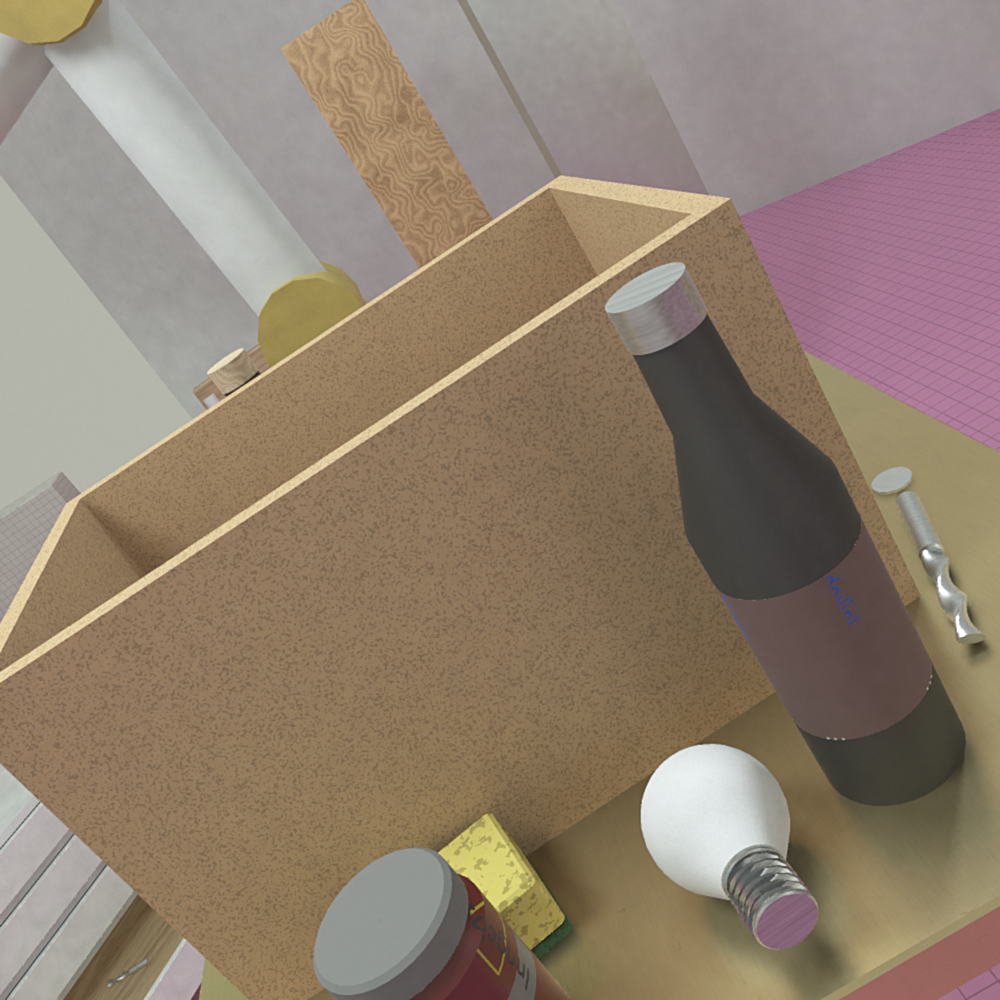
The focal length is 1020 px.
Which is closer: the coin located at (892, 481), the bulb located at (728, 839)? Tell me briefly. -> Looks like the bulb.
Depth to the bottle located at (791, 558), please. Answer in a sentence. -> The bottle located at (791, 558) sits about 14.0 in away.
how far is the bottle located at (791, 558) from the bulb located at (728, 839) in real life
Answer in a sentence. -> They're about 4.3 in apart.
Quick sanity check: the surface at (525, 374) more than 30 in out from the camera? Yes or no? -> No.
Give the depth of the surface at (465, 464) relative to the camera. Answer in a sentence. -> The depth is 16.8 in.
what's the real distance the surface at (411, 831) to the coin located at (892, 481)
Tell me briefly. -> Around 13.0 in, point to point.
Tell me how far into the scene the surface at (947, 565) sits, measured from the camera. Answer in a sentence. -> I'd estimate 19.3 in.
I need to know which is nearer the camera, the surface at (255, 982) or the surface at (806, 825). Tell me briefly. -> The surface at (806, 825), by the look of it.
